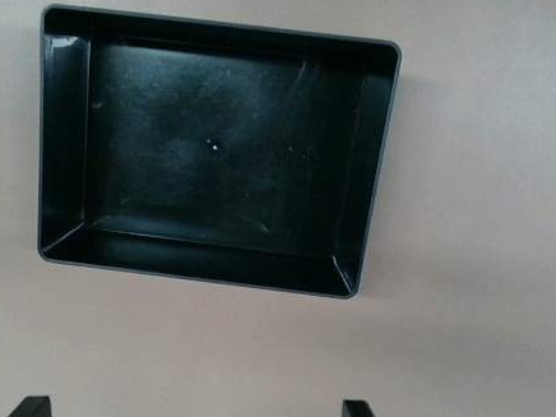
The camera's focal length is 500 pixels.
point (311, 180) depth from viewpoint - 566mm.
depth reading for point (555, 398) - 628mm.
line length point (126, 305) to point (87, 32) - 316mm.
range to point (126, 305) - 592mm.
depth to point (87, 32) - 507mm.
point (274, 319) distance to camera - 601mm.
dist point (139, 157) to point (555, 398) - 586mm.
point (454, 180) z-depth - 572mm.
